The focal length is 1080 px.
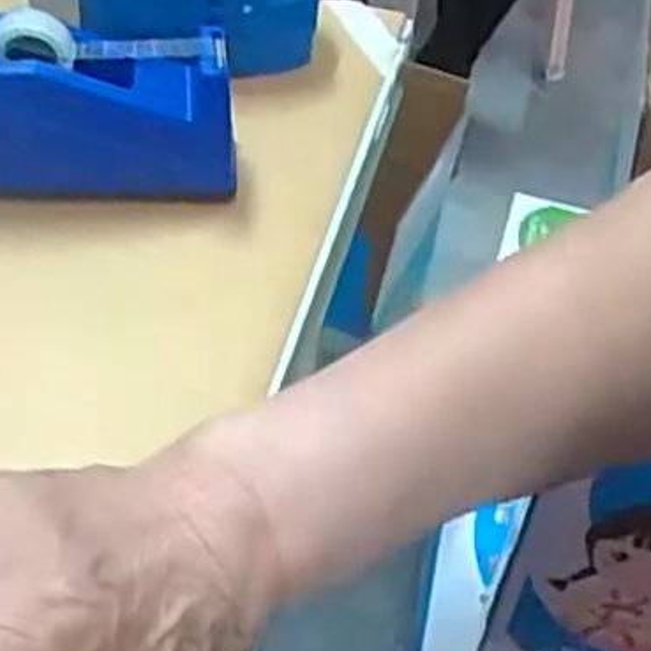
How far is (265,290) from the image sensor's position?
1.658 ft

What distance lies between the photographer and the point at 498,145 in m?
1.83

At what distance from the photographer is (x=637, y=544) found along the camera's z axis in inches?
27.48

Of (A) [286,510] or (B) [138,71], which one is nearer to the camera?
(A) [286,510]

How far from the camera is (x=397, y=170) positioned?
98.8 centimetres

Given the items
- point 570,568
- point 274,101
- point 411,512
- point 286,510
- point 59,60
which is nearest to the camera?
point 286,510

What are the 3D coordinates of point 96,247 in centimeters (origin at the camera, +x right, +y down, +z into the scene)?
(-10.7, -3.6, 50.3)

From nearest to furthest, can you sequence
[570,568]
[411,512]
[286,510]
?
[286,510]
[411,512]
[570,568]

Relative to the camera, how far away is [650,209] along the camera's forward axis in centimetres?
38.7

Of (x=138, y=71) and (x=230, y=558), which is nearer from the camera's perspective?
(x=230, y=558)

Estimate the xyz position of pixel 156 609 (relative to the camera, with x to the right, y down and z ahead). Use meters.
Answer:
(-0.044, 0.073, 0.277)

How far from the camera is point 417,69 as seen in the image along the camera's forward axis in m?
0.93

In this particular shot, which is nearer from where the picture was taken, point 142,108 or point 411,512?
point 411,512

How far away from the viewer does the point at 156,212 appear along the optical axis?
515mm

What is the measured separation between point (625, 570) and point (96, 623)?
0.53 metres

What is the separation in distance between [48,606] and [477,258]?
50.09 inches

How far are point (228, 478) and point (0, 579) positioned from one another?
7.9 centimetres

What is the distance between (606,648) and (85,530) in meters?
0.59

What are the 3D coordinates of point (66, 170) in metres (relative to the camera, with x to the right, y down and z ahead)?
(-0.121, -0.072, 0.503)

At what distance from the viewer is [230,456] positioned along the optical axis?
327 millimetres

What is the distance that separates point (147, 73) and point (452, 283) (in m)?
1.03

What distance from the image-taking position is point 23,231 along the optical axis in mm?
513

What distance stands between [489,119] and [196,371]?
136.4 cm
